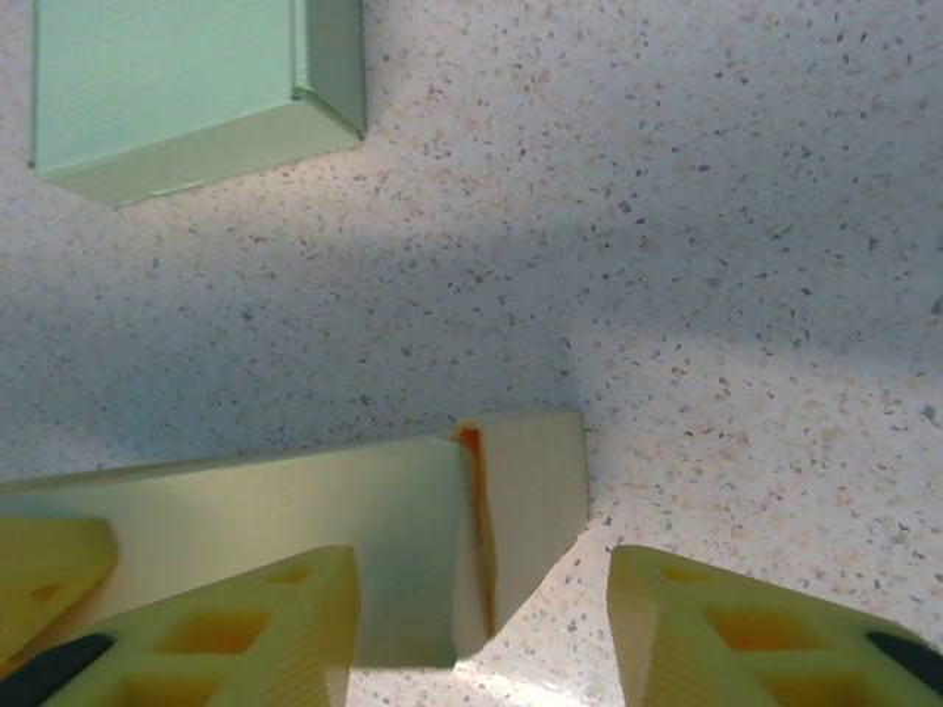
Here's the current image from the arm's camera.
- Report the distance the green box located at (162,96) lies ahead of the fingertips along the gripper's heading.
- Approximately 182 millimetres.
- In the gripper frame, how far must I translate up or down so I'm aligned with the green box?
- Up 66 millimetres.
